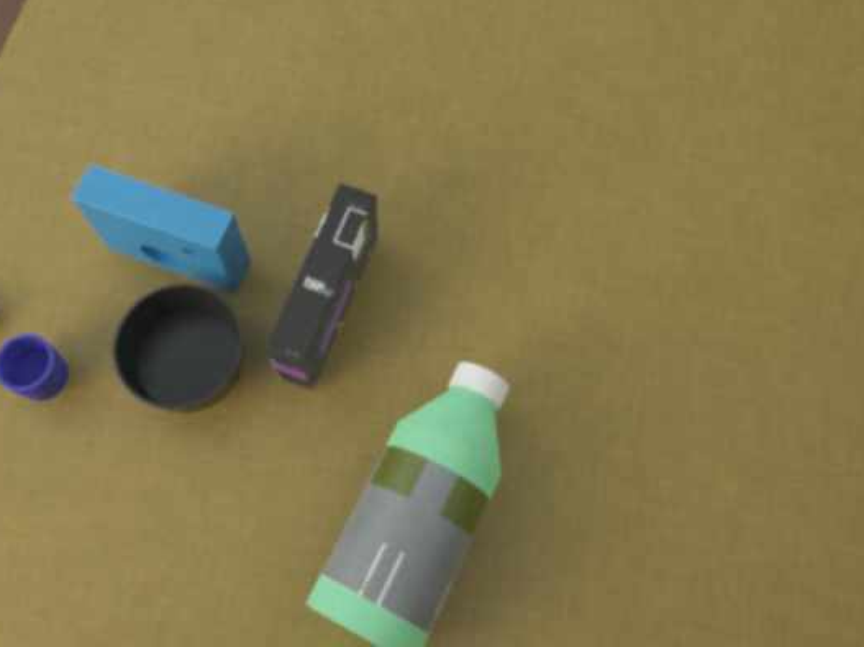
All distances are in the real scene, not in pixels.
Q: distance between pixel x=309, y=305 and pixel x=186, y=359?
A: approximately 9.8 cm
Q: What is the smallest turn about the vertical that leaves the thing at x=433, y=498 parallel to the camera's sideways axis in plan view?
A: approximately 64 deg
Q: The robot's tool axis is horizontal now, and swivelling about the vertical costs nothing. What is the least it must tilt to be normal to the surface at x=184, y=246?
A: approximately 1 deg
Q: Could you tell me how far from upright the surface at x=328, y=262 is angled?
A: approximately 90 deg
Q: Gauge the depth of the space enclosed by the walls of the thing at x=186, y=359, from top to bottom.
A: approximately 3.0 cm
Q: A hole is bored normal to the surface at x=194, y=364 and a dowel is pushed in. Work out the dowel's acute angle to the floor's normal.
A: approximately 0 deg
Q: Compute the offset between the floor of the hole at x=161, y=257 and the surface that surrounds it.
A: approximately 0.6 cm
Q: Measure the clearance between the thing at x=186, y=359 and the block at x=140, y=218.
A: approximately 1.1 cm
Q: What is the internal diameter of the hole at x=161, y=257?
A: approximately 2.6 cm
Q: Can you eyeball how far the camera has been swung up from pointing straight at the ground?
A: approximately 18 deg
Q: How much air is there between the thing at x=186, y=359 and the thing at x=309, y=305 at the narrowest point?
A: approximately 1.7 cm
